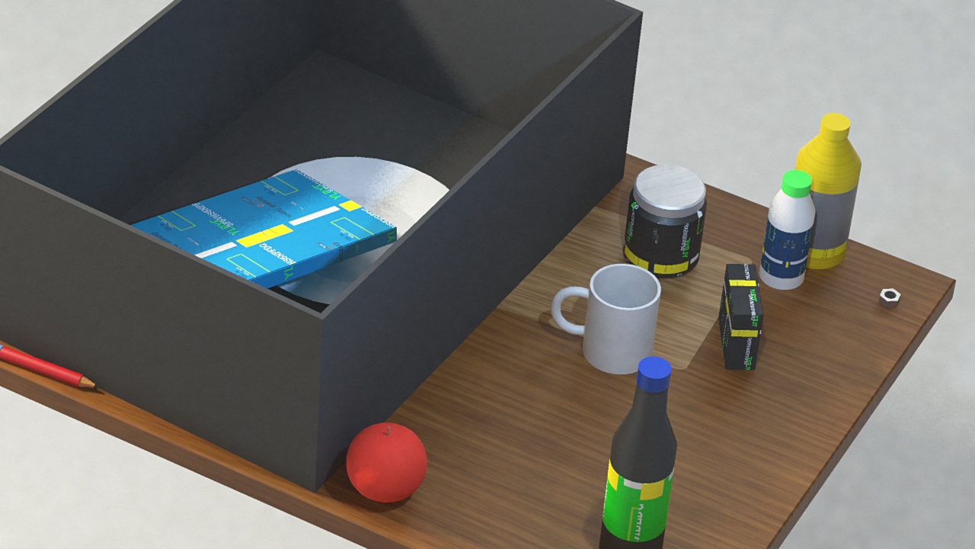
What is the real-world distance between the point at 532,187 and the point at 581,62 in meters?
0.213

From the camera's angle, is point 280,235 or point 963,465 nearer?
point 280,235

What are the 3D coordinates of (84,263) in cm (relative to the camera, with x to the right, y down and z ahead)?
(-38.5, -1.1, 309.2)

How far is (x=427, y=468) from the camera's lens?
3.129 metres

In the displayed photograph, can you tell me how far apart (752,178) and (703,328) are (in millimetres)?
1645

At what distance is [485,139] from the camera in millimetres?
3529

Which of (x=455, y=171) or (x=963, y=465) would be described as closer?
(x=455, y=171)

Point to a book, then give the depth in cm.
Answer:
(273, 229), 329.7 cm

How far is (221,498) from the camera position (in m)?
4.329

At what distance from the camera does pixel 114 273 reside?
10.092 feet

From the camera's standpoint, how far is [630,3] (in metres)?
5.270

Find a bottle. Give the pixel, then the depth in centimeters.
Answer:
(640, 466), 295.3 centimeters

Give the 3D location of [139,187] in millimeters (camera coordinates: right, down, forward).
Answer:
(-366, -91, 3394)

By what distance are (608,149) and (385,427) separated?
50.4 cm

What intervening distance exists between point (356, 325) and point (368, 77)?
2.087 feet

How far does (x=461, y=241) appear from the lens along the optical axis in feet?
10.397

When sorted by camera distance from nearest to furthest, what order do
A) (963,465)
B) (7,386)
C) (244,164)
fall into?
(7,386)
(244,164)
(963,465)

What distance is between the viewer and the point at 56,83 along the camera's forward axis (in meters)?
5.003

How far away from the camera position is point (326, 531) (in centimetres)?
429.4
